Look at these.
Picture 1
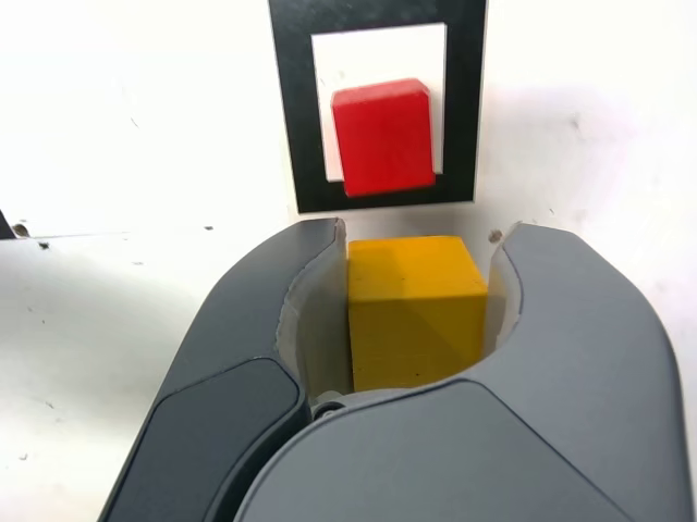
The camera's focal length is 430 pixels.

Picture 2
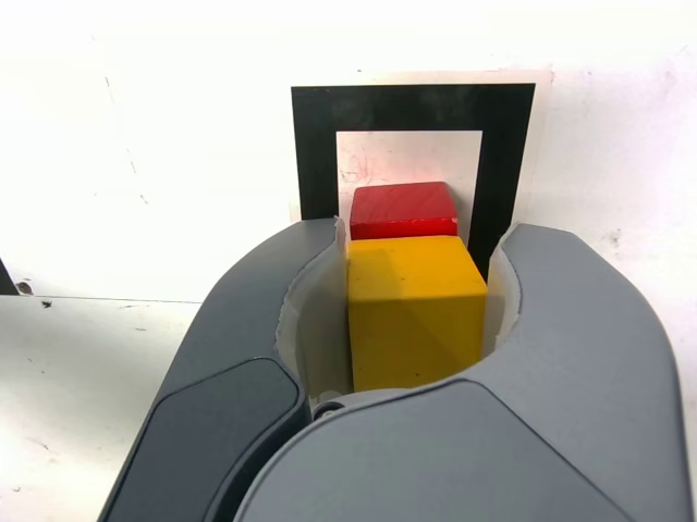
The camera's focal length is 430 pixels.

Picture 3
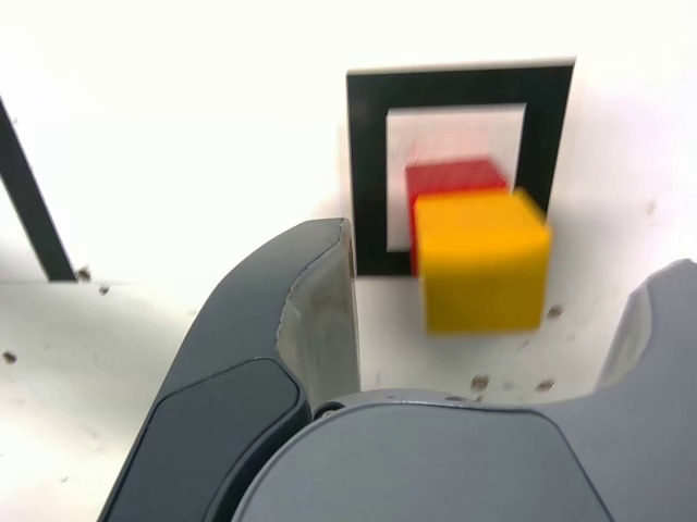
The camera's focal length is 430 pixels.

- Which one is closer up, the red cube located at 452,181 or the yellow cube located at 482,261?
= yellow cube
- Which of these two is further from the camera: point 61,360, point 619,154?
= point 61,360
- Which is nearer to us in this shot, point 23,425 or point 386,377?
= point 386,377
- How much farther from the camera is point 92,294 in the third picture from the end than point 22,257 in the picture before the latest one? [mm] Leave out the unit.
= 38
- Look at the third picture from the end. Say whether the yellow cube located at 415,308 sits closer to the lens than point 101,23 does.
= yes
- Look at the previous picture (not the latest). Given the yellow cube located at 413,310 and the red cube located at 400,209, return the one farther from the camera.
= red cube
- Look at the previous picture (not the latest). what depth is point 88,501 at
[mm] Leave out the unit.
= 347
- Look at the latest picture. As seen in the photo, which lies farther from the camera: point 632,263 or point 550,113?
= point 632,263
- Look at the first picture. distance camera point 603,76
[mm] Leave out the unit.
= 201
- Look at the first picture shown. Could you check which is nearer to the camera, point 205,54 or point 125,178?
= point 205,54
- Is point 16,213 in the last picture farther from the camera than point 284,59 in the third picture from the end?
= yes
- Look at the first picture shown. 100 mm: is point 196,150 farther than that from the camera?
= yes
